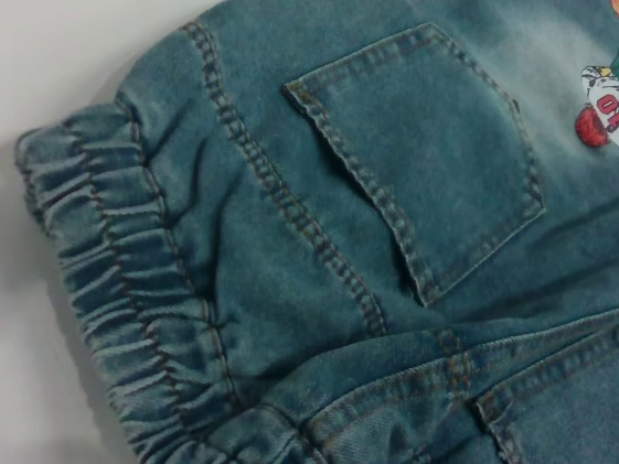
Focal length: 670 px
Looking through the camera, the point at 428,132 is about 33 cm away.
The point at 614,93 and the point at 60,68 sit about 34 cm from each other.
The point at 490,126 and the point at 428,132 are 5 cm apart.
